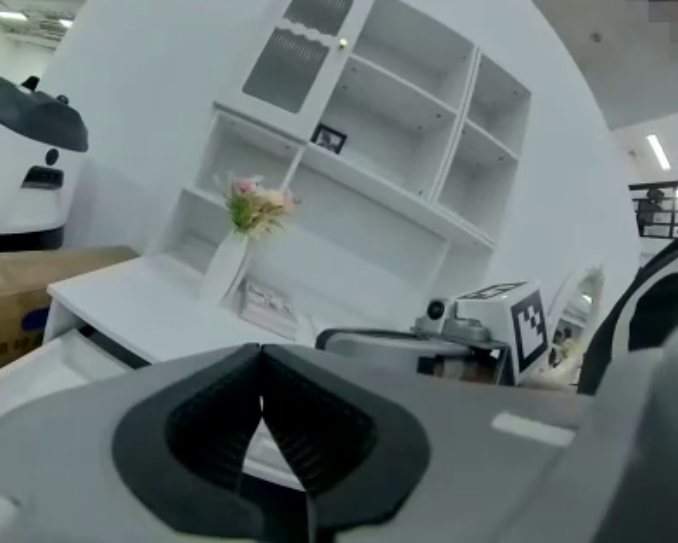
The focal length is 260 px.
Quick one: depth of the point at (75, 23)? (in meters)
Roughly 0.492m from the viewpoint.
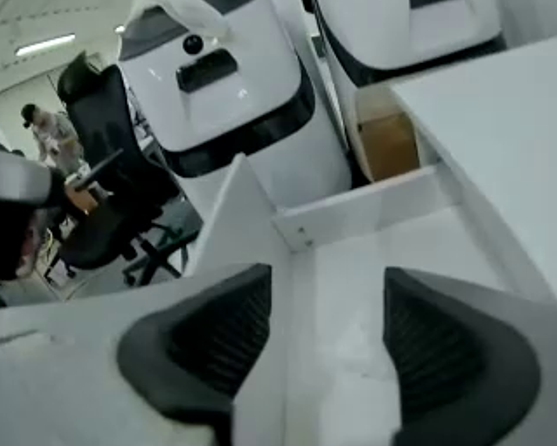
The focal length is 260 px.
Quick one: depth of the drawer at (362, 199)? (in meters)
Roughly 0.371m from the viewpoint.
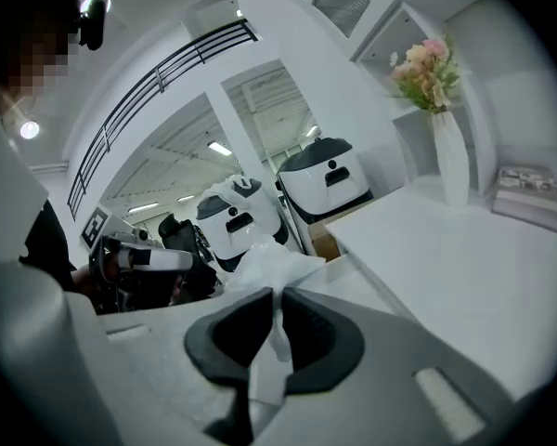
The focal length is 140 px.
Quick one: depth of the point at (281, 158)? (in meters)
Roughly 4.629m from the viewpoint.
